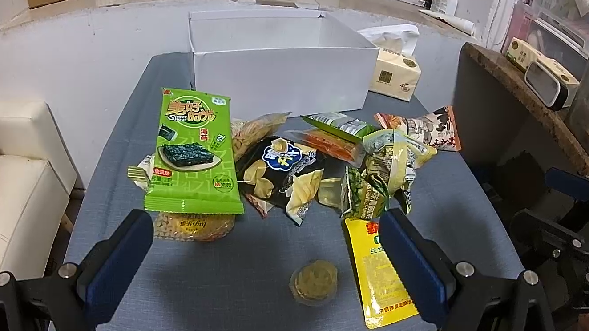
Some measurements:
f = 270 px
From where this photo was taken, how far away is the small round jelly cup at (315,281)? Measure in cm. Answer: roughly 22.6 centimetres
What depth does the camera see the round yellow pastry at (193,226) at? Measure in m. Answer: roughly 0.247 metres
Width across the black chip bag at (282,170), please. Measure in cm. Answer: roughly 8.7 centimetres
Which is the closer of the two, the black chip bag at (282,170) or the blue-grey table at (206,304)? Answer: the blue-grey table
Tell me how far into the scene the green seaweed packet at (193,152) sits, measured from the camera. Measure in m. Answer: roughly 0.232 metres
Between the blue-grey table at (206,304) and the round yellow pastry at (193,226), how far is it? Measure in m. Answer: roughly 0.077 metres
